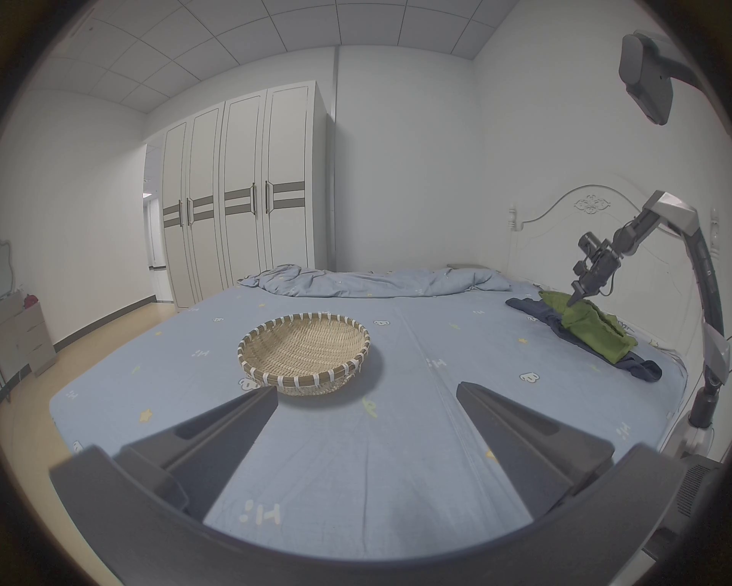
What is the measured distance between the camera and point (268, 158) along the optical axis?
1.18 metres

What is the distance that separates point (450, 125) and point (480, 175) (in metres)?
0.58

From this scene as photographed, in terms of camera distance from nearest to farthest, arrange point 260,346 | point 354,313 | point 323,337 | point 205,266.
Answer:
1. point 260,346
2. point 323,337
3. point 354,313
4. point 205,266

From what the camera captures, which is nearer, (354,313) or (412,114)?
(354,313)

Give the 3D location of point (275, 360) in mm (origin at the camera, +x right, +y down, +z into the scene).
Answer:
(-215, 158, 423)

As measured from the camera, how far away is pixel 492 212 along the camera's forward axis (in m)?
1.58

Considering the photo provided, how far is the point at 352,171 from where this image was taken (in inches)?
65.46

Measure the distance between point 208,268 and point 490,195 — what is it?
103.53 inches

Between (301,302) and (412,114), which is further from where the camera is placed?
(412,114)

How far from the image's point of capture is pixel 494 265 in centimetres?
166.5

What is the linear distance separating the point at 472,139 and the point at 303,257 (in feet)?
6.56

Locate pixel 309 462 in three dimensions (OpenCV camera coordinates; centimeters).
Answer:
(-7.8, 23.3, 21.3)

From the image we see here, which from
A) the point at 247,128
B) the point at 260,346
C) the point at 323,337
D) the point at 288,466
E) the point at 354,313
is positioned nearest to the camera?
the point at 288,466

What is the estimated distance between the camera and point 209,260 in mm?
1380

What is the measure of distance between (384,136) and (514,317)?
1847 mm

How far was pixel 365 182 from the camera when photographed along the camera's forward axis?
1.70 m

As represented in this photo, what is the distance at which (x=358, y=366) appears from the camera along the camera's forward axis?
347 millimetres

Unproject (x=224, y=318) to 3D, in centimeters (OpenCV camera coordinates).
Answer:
(-54.4, 10.0, 65.3)

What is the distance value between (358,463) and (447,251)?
1.97m

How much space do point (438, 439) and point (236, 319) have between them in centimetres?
72.4

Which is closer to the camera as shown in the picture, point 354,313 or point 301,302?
point 354,313

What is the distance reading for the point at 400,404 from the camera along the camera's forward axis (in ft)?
1.06

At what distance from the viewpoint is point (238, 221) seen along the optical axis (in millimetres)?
1303
